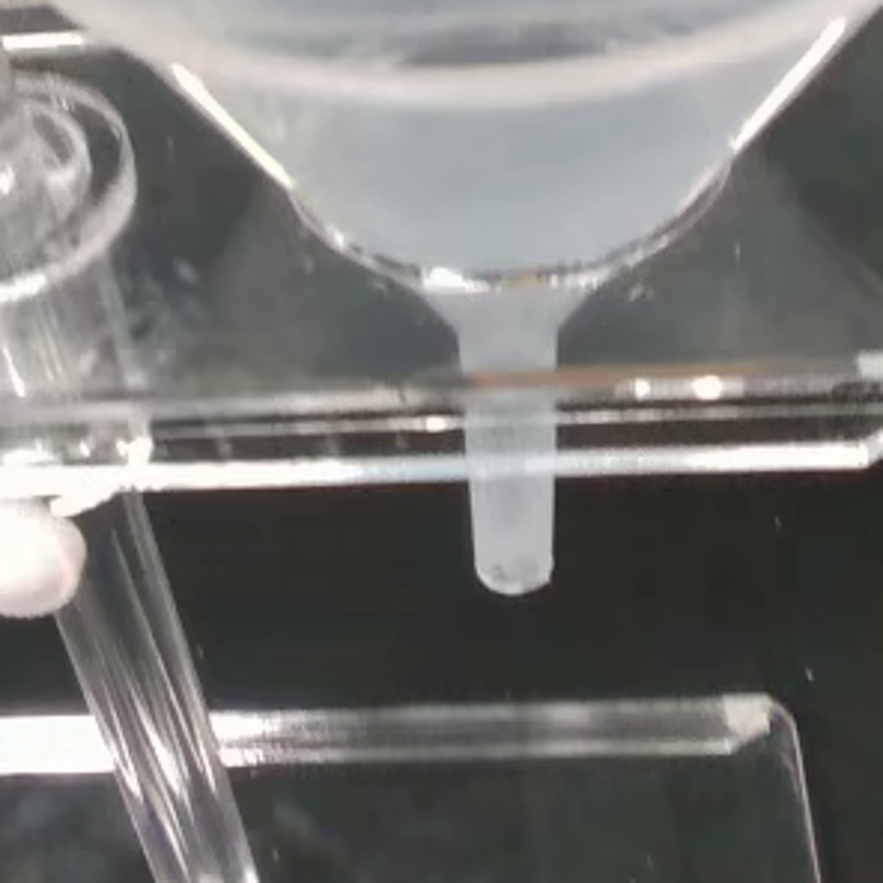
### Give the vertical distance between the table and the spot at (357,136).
20.2 cm

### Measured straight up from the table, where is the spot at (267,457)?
17.1 cm

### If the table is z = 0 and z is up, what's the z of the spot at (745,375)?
17.6 cm

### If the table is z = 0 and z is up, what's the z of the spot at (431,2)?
18.3 cm

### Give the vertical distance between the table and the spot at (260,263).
17.7 cm

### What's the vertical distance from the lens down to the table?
28.9 cm

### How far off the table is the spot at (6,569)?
14.7 cm

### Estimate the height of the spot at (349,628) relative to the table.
0.0 cm

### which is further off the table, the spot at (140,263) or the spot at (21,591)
the spot at (140,263)

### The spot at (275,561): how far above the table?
0.0 cm

